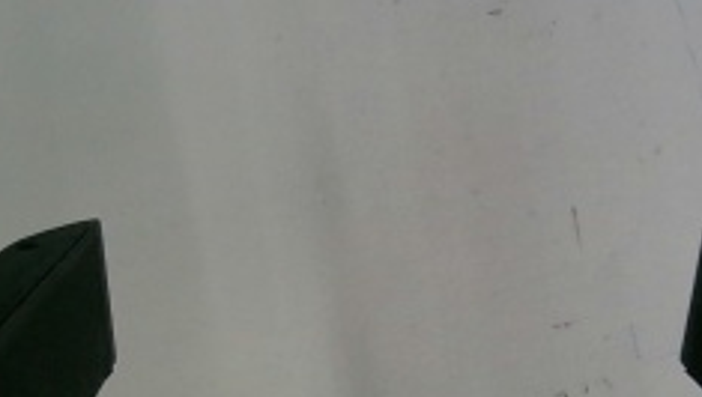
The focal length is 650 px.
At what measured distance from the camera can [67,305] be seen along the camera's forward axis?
3.23 inches

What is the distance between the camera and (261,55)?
0.251 meters

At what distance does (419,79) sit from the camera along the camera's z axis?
0.839ft

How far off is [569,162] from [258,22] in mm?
134

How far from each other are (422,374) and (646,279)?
3.82 inches

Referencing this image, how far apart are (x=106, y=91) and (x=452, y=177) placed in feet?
0.450

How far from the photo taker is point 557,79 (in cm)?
26.0

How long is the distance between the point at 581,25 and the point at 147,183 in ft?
0.595

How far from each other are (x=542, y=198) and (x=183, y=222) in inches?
5.49

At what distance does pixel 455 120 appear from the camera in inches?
10.08

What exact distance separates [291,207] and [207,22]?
0.078m

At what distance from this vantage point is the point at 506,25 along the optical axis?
0.260 meters

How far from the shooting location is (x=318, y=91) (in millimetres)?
252

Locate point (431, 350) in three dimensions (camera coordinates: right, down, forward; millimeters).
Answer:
(31, 59, 250)

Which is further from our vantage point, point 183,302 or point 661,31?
point 661,31

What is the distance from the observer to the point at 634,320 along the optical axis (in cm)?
25.8

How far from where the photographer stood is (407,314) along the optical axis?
0.250 meters

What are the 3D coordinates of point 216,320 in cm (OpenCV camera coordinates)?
(-5.1, 4.7, 24.5)

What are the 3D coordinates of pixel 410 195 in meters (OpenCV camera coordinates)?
(0.023, -0.001, 0.253)
